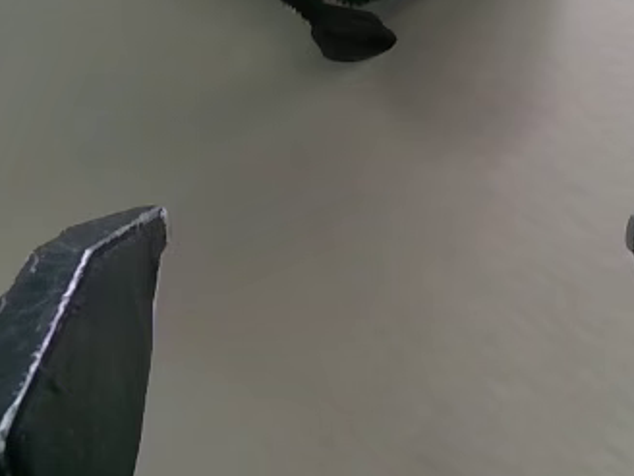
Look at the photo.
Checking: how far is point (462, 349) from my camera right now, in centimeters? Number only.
15.4
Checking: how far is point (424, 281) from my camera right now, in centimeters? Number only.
16.6
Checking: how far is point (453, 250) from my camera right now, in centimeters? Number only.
17.0
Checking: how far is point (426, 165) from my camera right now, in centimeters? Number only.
18.5
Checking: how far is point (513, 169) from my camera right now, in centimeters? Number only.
17.9
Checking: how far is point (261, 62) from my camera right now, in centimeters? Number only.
21.4
